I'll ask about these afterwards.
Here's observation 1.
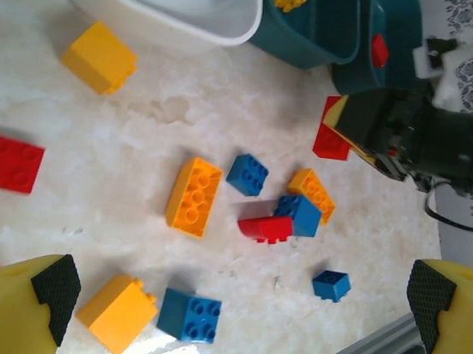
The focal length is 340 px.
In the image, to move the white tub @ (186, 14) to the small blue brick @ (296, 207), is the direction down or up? down
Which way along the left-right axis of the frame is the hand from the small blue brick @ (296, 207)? left
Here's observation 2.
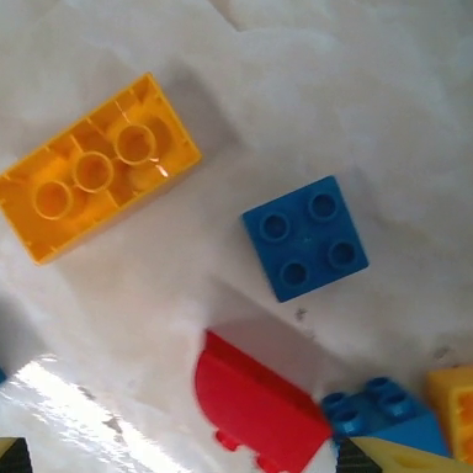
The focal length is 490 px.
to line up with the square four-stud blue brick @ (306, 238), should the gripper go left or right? right
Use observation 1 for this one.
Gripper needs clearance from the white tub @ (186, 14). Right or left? right
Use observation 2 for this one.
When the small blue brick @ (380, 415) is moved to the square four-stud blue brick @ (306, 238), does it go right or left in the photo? left
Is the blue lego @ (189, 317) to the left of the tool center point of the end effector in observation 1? yes
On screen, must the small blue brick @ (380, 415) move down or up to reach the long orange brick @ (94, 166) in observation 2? up
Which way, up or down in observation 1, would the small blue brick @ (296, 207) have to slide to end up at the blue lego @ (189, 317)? down
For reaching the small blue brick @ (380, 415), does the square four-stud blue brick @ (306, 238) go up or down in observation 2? down
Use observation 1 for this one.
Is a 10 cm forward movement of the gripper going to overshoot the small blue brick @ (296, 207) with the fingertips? no
